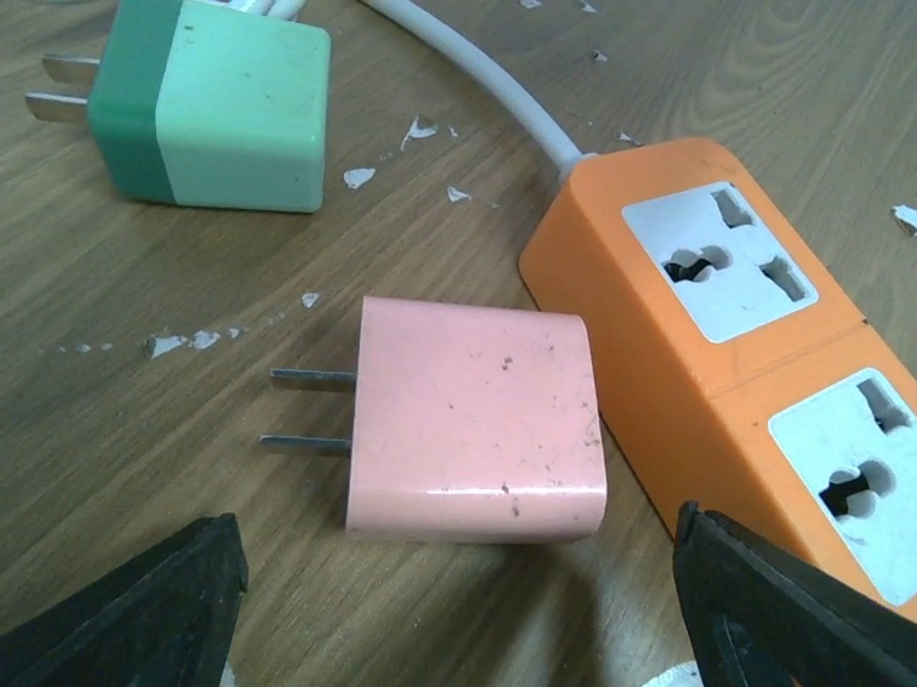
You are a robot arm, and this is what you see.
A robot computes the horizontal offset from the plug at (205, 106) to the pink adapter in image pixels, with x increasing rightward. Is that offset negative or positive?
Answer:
positive
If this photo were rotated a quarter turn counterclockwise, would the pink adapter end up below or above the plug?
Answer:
above
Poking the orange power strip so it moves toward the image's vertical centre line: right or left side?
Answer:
right
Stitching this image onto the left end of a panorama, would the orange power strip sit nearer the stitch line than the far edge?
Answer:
yes
